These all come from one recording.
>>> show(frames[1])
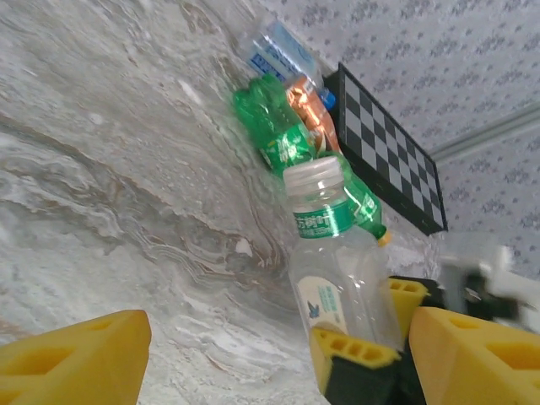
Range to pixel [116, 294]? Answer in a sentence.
Its depth is about 0.244 m.
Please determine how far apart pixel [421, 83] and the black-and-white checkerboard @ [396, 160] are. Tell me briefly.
Just about 0.238 m.
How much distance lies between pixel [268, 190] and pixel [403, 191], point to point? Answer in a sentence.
I'd say 0.296 m.
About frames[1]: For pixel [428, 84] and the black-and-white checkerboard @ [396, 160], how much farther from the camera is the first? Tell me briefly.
0.119 m farther.
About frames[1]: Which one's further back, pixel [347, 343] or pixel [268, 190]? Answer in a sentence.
Pixel [268, 190], it's more distant.
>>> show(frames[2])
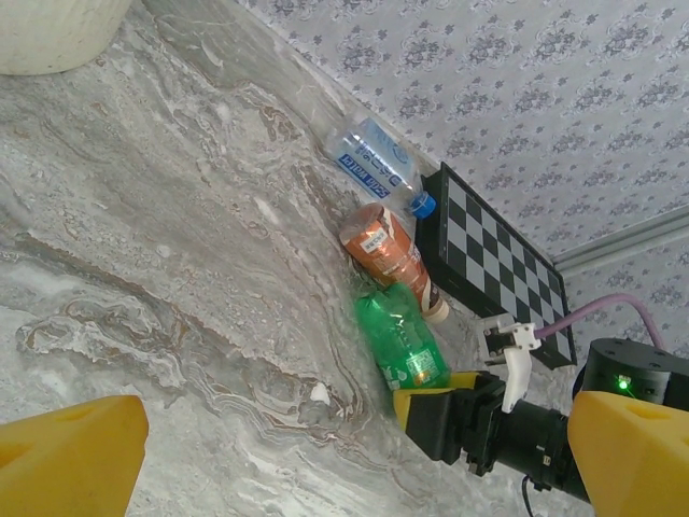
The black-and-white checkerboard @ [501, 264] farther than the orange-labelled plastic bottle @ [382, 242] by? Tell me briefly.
by 0.200 m
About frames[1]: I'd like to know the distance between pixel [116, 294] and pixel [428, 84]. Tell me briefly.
Best guess: 0.737 m.
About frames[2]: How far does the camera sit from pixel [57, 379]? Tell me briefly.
Depth: 0.251 m.
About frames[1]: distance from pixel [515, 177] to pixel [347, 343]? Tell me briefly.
Around 0.773 m.
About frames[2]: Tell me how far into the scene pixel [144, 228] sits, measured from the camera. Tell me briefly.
0.322 m from the camera.
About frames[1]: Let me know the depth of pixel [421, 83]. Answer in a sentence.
I'd estimate 0.717 m.
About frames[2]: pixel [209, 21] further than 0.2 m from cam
Yes
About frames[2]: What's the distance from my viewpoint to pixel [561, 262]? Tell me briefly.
0.948 m.
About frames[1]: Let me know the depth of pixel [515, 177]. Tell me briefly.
Depth: 0.765 m.
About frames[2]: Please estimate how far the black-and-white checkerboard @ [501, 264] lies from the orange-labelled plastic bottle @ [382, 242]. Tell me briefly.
Estimated: 0.279 m.
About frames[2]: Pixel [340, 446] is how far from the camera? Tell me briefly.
Somewhere near 0.369 m.
